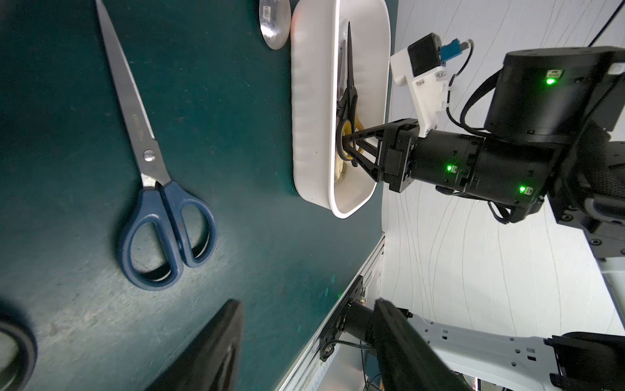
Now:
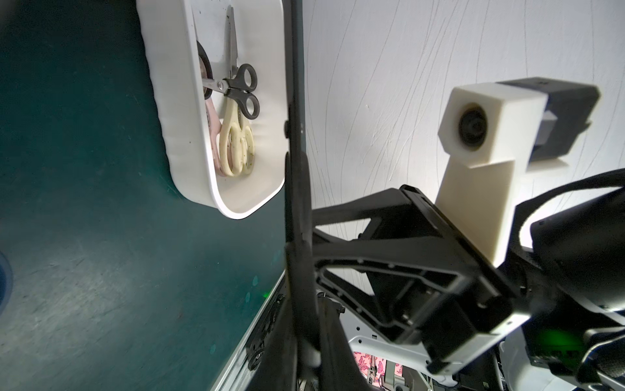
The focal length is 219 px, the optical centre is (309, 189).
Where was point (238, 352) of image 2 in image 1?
[314, 339]
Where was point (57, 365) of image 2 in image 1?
[222, 301]
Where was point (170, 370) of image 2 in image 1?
[272, 334]
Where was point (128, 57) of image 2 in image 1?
[280, 88]
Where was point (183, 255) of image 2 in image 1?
[290, 242]
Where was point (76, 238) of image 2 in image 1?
[241, 215]
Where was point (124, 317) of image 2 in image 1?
[254, 279]
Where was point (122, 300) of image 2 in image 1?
[255, 266]
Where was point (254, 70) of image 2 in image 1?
[357, 92]
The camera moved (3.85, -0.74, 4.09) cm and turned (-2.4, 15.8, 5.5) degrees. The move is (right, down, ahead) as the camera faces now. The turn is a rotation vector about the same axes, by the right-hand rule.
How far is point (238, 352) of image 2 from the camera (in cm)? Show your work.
Match in image 1: (314, 339)
Lens distortion: small, but non-square pixels can throw off triangulation
Estimated depth ≈ 35.6 cm
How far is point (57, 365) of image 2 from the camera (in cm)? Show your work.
Match in image 1: (222, 301)
Lens distortion: small, but non-square pixels can throw off triangulation
Estimated depth ≈ 14.8 cm
